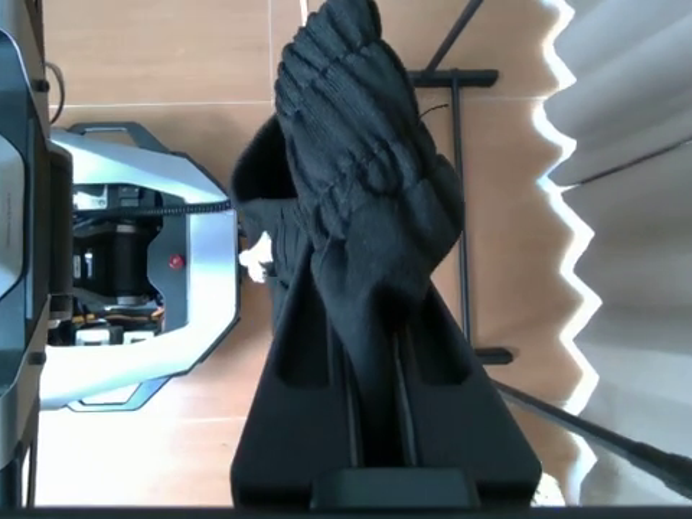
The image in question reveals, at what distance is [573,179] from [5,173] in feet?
4.141

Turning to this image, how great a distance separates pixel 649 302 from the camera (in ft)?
3.510

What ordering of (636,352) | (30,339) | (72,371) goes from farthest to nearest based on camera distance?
1. (636,352)
2. (72,371)
3. (30,339)

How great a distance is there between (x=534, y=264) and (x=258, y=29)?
0.986 meters

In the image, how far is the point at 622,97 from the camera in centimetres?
105.7

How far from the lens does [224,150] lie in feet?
3.949

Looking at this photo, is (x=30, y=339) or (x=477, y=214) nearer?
(x=30, y=339)

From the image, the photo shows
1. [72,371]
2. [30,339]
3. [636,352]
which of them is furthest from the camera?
[636,352]

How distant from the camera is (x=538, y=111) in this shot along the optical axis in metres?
1.326

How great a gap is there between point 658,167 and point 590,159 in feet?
0.637

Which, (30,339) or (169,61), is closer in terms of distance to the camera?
(30,339)

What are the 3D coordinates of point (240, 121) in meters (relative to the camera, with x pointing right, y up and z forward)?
(-0.283, 0.365, 1.215)

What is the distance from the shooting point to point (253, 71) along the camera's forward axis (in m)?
1.226

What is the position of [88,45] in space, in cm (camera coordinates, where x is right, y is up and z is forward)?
(-66.8, 55.6, 115.3)

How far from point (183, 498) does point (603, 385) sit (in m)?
1.130

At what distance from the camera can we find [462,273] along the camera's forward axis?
1273mm

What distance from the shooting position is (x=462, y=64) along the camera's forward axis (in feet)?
4.312

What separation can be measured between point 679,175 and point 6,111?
1103 mm

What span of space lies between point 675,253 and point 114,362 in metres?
1.166

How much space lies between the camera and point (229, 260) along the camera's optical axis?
96.1 cm

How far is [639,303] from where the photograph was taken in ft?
3.613

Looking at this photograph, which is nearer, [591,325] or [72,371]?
[72,371]

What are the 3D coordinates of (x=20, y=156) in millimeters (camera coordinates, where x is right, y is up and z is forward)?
(-255, 81, 345)
